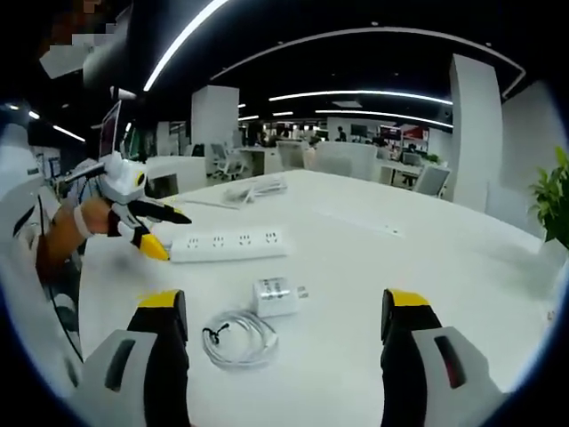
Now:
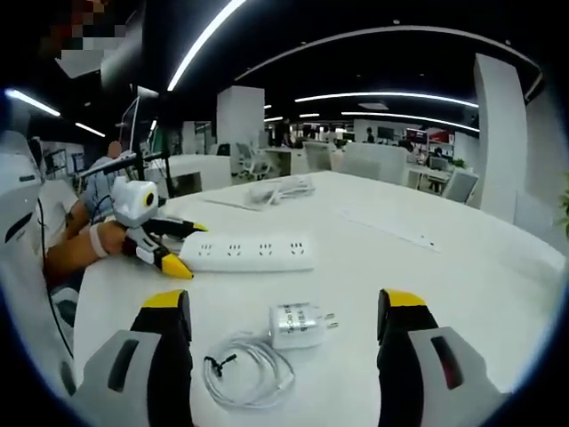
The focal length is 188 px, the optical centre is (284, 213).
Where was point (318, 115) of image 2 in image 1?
[292, 113]
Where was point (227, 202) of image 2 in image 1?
[206, 201]
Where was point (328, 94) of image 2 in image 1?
[302, 93]
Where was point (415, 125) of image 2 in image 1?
[389, 122]
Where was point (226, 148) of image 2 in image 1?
[200, 148]
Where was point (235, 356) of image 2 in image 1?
[227, 324]
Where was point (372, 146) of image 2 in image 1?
[344, 144]
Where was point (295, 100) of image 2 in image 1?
[269, 99]
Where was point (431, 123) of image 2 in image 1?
[406, 120]
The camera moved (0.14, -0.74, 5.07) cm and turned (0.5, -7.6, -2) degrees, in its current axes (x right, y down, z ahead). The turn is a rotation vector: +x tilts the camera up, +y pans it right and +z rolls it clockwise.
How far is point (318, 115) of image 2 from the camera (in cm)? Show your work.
Same point in image 1: (292, 113)
Lens distortion: too large to triangulate
Estimated depth ≈ 508.4 cm
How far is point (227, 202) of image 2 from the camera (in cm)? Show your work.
Same point in image 1: (206, 201)
Lens distortion: small
Without the rotation = (206, 201) rotated by (-0.5, 7.6, 2) degrees = (234, 201)
Shift in x = 234 - 227 = 7 px, too small to triangulate
Estimated depth ≈ 56.4 cm
